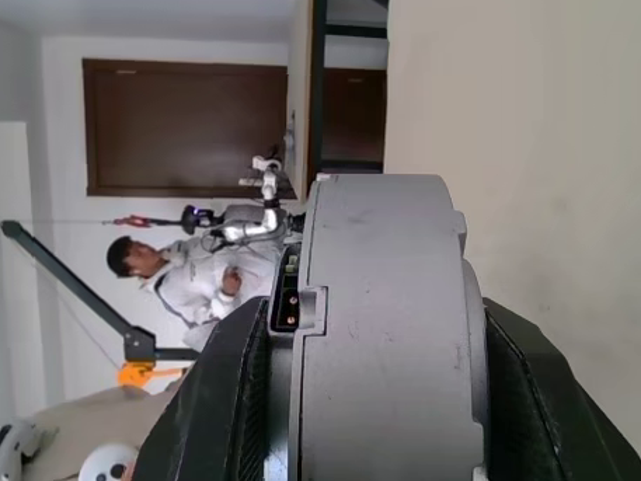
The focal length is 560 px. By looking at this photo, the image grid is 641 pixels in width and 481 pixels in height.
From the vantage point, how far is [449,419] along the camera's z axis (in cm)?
7.4

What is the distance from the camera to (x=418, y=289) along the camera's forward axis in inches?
3.28

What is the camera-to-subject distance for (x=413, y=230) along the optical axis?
93mm

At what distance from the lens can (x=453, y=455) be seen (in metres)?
0.074

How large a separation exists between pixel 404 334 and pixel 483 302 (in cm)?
2.3

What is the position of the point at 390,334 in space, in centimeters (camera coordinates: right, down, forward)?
(1.0, 1.3, 7.9)

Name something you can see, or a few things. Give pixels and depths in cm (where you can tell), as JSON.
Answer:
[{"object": "person", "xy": [184, 279]}, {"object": "lid", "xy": [299, 356], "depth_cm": 7.7}]

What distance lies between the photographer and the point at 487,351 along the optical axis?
8.7 centimetres

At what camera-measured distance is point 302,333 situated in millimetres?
79

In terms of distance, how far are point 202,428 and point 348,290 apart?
0.096ft

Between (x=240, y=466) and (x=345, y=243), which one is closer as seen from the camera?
(x=240, y=466)

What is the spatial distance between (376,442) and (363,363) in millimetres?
10

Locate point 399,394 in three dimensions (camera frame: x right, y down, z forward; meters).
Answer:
(0.010, 0.020, 0.075)

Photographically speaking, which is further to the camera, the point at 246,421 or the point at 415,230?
the point at 415,230

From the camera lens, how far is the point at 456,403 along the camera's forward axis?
7.5 cm

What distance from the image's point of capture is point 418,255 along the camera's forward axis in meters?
0.088

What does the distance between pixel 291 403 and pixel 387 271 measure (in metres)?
0.025
